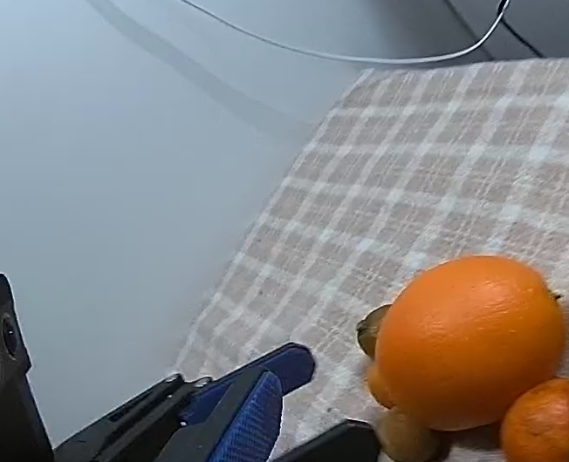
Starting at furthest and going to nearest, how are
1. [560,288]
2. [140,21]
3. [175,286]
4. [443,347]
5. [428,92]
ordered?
[175,286], [140,21], [428,92], [560,288], [443,347]

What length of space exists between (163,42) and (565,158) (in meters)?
0.333

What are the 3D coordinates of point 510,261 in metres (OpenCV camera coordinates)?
(0.081, 0.011, 0.182)

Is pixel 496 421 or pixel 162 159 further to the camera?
pixel 162 159

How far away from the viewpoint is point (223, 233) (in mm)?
477

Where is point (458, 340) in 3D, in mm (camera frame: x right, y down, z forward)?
(59, 38, 175)

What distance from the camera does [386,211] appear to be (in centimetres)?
34.2

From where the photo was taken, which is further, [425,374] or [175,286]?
[175,286]

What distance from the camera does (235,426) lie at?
0.094 meters

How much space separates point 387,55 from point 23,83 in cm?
35.4

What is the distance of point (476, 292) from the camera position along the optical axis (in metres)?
0.176

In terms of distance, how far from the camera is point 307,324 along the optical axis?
0.331m

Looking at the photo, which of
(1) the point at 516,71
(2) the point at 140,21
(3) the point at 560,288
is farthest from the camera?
(2) the point at 140,21

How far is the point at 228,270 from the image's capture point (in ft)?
1.540

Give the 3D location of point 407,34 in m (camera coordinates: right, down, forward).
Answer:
(0.121, -0.209, 0.533)

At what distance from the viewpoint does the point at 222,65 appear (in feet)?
1.501

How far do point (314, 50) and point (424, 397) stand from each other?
1.252 ft

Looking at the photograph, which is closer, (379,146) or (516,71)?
(516,71)

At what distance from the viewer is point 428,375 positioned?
7.32 inches

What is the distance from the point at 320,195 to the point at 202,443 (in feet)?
1.108

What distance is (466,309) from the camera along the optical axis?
0.176 m

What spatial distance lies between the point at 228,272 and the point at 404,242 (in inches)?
7.94

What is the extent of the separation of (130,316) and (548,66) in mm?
376
